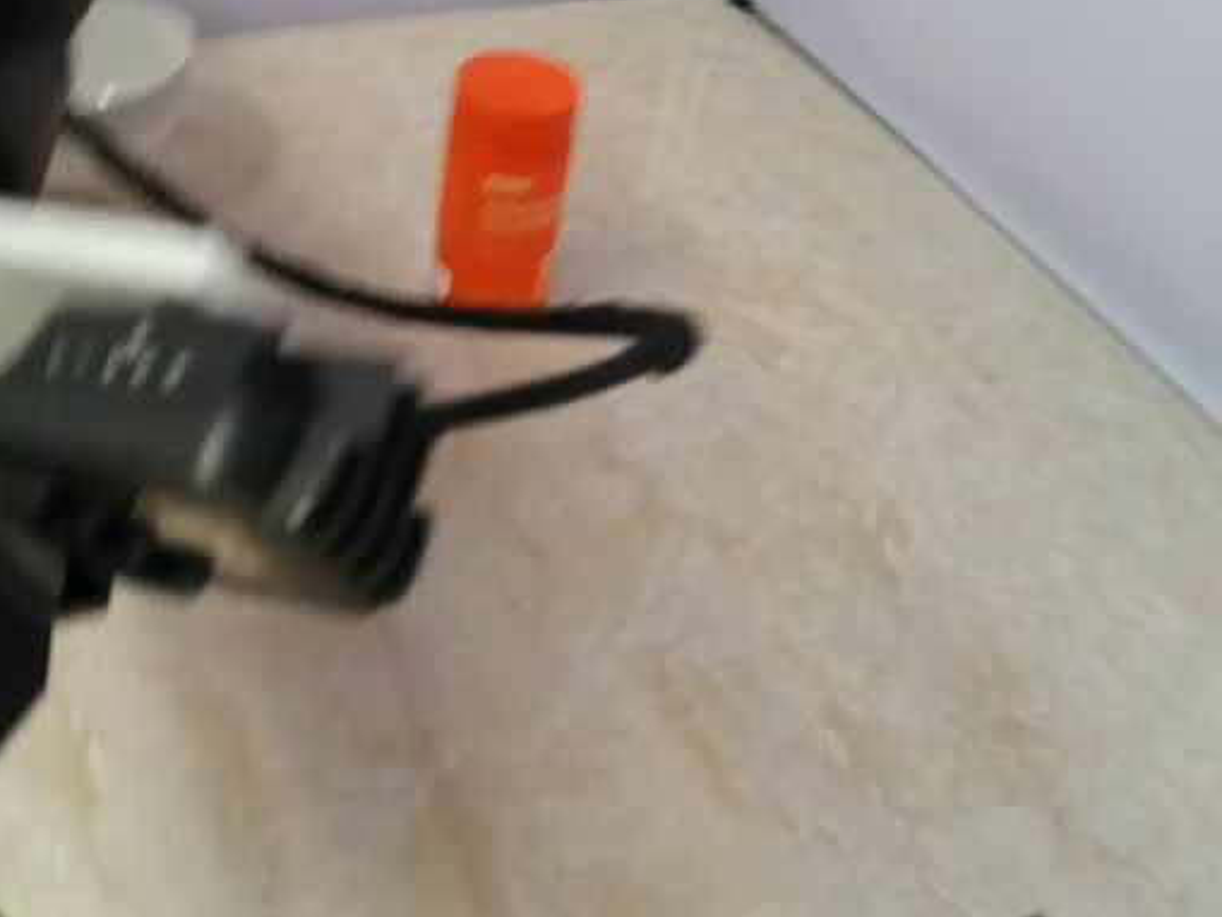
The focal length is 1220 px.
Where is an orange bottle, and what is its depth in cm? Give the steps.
Pixel: (514, 102)
Edge pixels: (445, 172), (562, 189)
Size in pixels = sqrt((562 - 445)**2 + (189 - 172)**2) = 118 px
Physical size ~ 4.7 cm
Depth = focal length * physical size / size in pixels = 1220 * 4.7 / 118 = 48.6 cm
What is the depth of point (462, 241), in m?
0.504
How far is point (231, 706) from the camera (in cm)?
38.3
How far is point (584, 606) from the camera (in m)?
0.424
